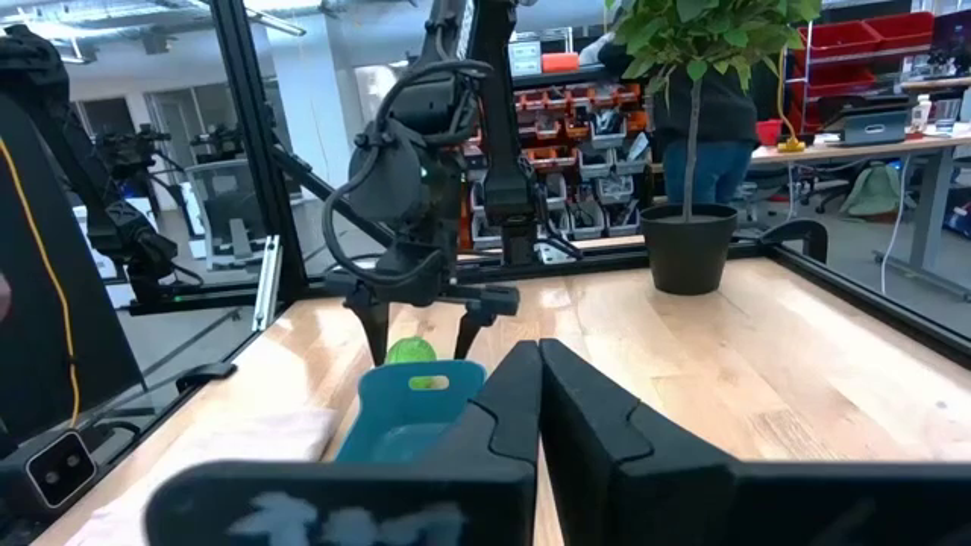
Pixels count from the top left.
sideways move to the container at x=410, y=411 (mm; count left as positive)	+76
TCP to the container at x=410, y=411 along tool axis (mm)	246
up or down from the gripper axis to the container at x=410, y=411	down
